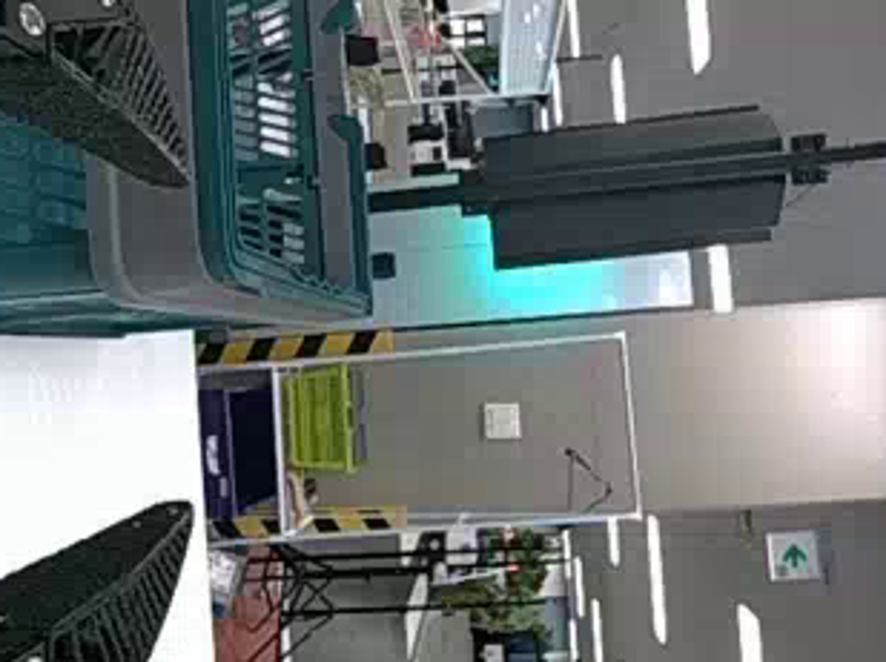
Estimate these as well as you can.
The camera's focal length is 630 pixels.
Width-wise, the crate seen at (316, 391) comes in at twenty-one centimetres.
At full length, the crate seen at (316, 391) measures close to thirty-one centimetres.
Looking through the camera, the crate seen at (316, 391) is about one hundred ninety-nine centimetres away.
